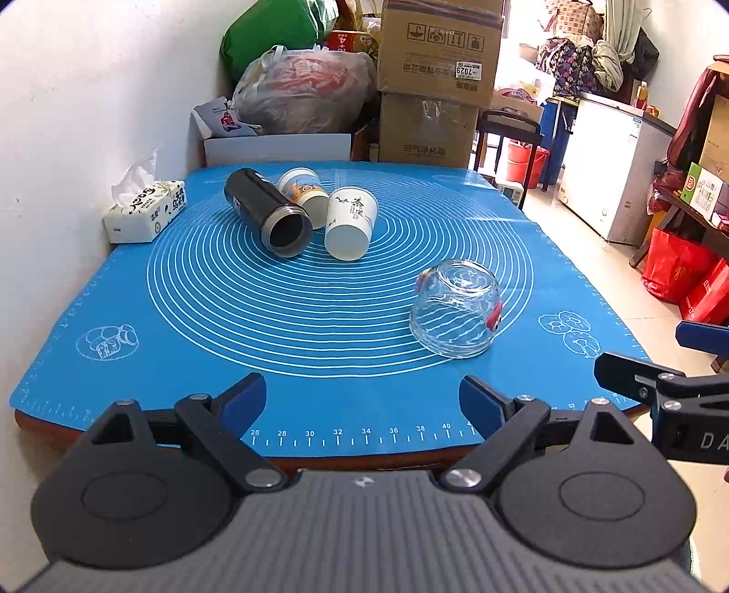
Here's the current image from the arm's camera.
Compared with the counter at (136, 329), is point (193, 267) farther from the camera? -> yes
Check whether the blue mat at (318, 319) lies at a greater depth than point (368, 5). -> no
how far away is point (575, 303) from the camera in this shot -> 35.8cm
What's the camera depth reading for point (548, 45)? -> 166.3cm
